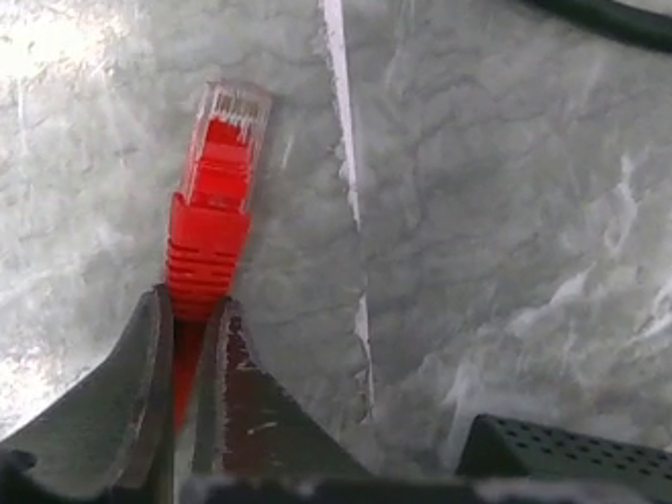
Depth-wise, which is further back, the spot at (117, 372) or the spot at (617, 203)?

the spot at (617, 203)

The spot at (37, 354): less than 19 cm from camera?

yes

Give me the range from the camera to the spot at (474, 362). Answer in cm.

16.5 cm

